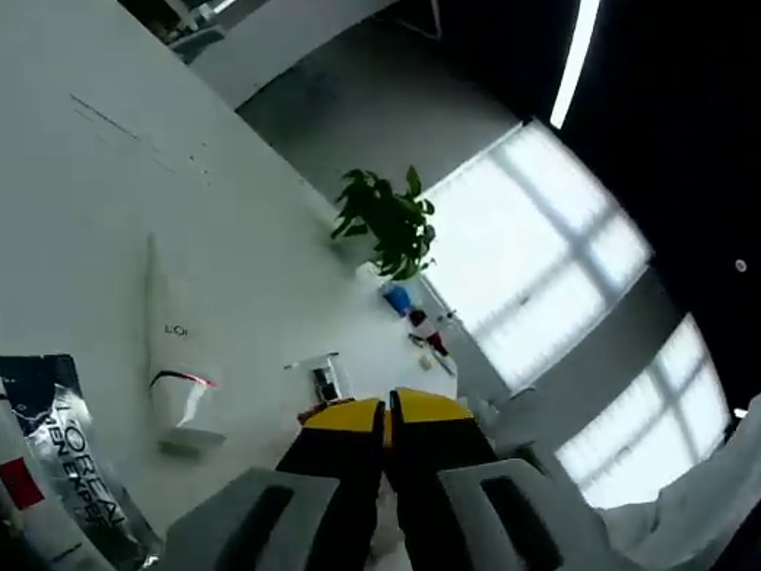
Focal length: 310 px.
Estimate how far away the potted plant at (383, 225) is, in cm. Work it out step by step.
Actual size ≈ 31.8 cm
Edges: (383, 178), (383, 275)
Size in the image = 275 − 178 = 97 px
Depth = focal length × actual size ÷ size in the image = 310 × 31.8 ÷ 97 = 101.6 cm
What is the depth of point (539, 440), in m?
1.864
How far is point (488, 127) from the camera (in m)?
2.645
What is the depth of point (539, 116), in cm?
258.8
